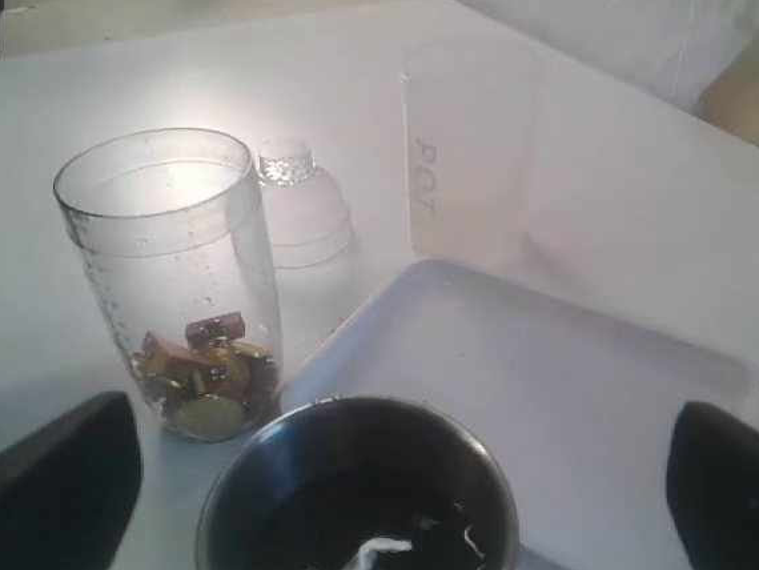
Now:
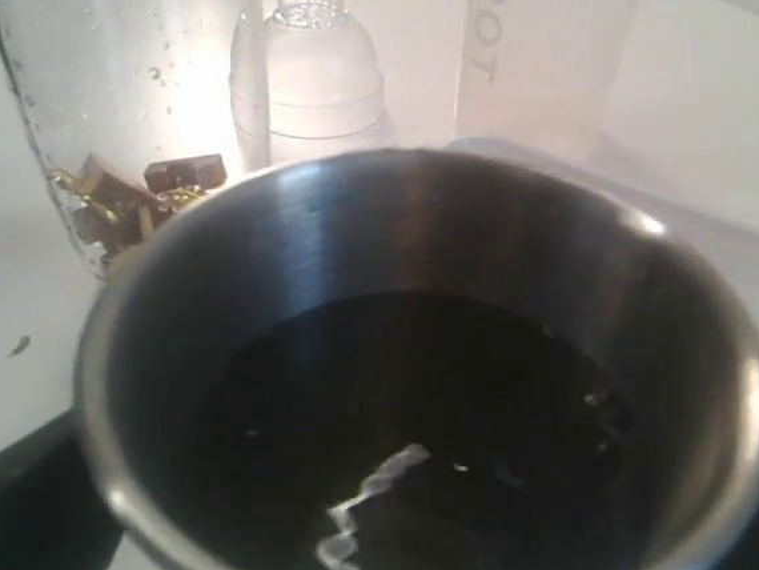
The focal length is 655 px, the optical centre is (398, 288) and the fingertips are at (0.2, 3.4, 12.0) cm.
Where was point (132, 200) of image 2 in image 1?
[187, 367]
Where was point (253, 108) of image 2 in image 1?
[260, 274]
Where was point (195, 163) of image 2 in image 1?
[221, 321]
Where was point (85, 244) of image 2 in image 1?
[154, 400]
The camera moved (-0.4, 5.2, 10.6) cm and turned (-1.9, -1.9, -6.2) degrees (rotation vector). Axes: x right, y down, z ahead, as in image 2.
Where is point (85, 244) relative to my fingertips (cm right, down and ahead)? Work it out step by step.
Match in image 1: (154, 400)
Lens distortion: small
Without the rotation = (154, 400) rotated by (1.9, 1.9, 6.2) degrees = (170, 351)
Shift in y = 351 - 244 = 107 px
Pixels from centre = 351 - 288 = 63 px
Depth = (focal length × move down - pixels from centre × move ahead) / shift = (655 × 5.2 - 63 × 10.6) / 107 = (3406 - 667.8) / 107 = 2738.2 / 107 = 25.6 cm
Right of the camera = (x - centre x) × depth / focal length = (85 - 398) × 25.6 / 655 = -12.2 cm
Down from the camera = (y - centre y) × depth / focal length = (244 - 288) × 25.6 / 655 = -1.7 cm
From the fingertips = (right, down, depth) - fingertips = (-12.2, -1.7, 25.6) - (0.2, 3.4, 12.0) = (-12.4, -5.1, 13.6) cm
Would the fingertips close on that exact spot? no
